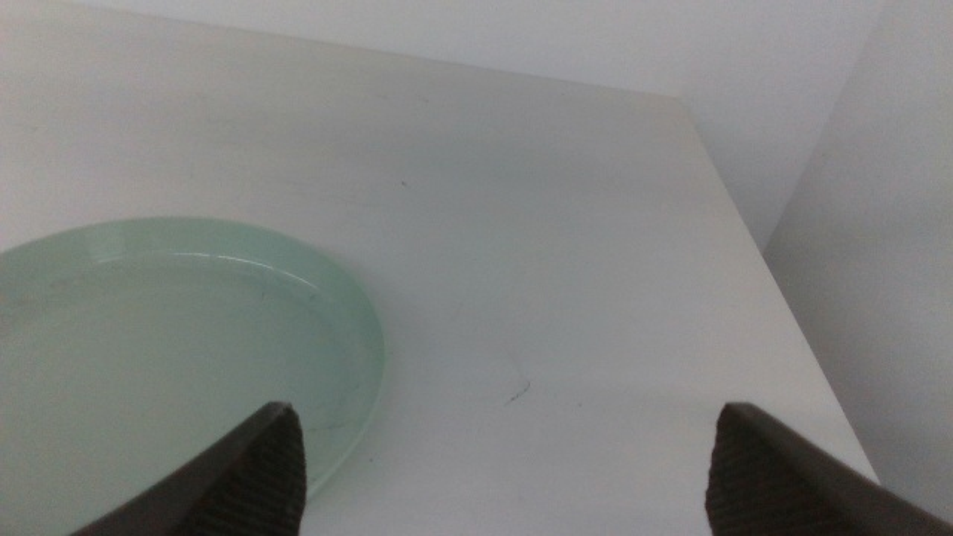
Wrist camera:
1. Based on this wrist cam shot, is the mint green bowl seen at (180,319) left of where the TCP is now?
Yes
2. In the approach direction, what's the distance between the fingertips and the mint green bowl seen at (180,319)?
17.8 cm
